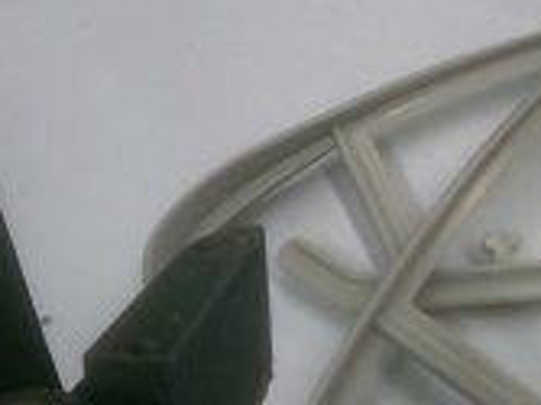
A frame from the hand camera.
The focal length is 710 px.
I'd like the distance from the camera to the spot at (225, 341). I need it in cm. Answer: 8.6
Based on this photo, what's the distance between the spot at (21, 121) and the spot at (40, 34) in cm? Answer: 4.0
How far back from the lens is the spot at (40, 34) in cm? Answer: 28.1
Taking depth into account, what's the distance between the spot at (195, 79) and the spot at (523, 199) in cm? Answer: 11.9
If you stretched a string from the spot at (76, 338) straight to the spot at (390, 370), how long would it be in cm? Answer: 8.8
